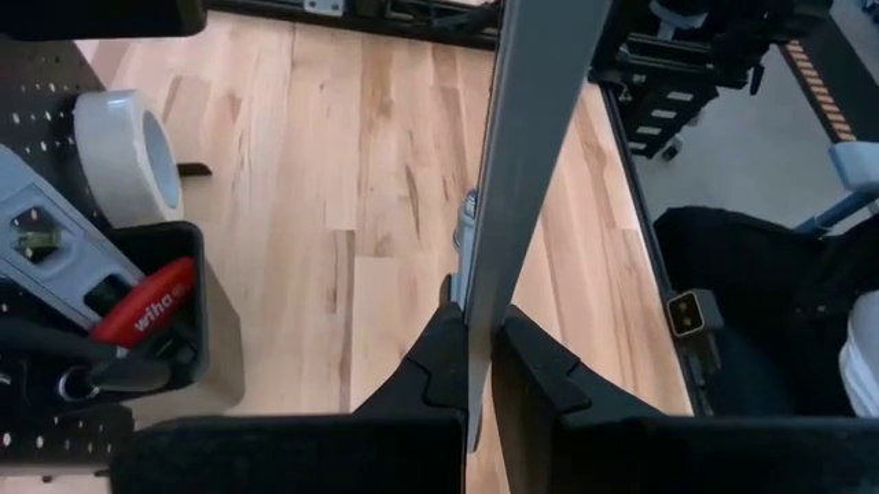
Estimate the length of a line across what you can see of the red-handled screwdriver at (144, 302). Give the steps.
Real span ≈ 2.9 cm
Endpoints: (132, 289), (166, 326)
Span in the image = sqrt((166 - 132)^2 + (326 - 289)^2) = 50 px
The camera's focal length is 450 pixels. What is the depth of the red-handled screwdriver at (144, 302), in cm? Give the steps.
Distance from the camera = focal length * real span / span in the image = 450 * 2.9 / 50 = 26.1 cm
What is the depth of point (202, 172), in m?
0.473
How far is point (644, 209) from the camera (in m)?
0.601
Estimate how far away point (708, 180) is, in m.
1.914
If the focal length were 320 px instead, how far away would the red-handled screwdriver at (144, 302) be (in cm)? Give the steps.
Distance from the camera = focal length * real span / span in the image = 320 * 2.9 / 50 = 18.6 cm
